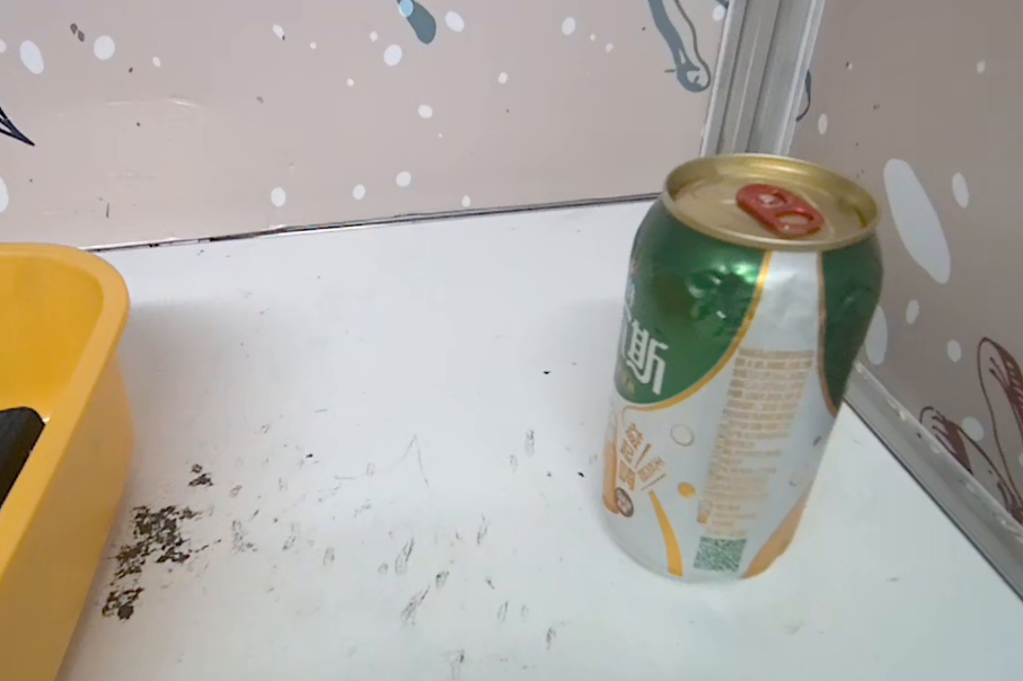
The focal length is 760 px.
Does the can near column 758, row 257 measure less than 4 centimetres from side to side? Yes or no?
Answer:
no
Where along the depth axis is the can near column 758, row 257, counting from the camera (cm)? Round it. Write numbers in words.
Answer:
eighteen centimetres
